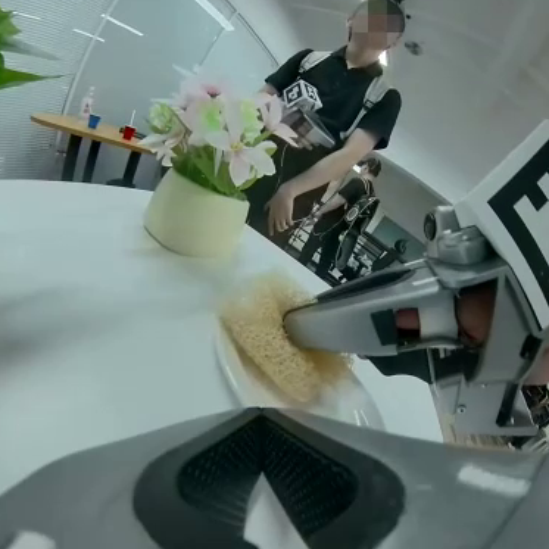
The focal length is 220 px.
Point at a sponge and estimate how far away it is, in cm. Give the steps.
Position in the image: (252, 312)
Edges: (242, 287), (331, 385)
Size in pixels = sqrt((331 - 242)**2 + (385 - 287)**2) = 132 px
Real size ~ 9.7 cm
Depth = focal length * real size / size in pixels = 220 * 9.7 / 132 = 16.2 cm
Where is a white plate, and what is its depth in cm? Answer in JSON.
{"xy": [348, 402], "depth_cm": 17.9}
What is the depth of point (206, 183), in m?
0.201
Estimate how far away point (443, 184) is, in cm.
231.5
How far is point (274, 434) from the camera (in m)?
0.087
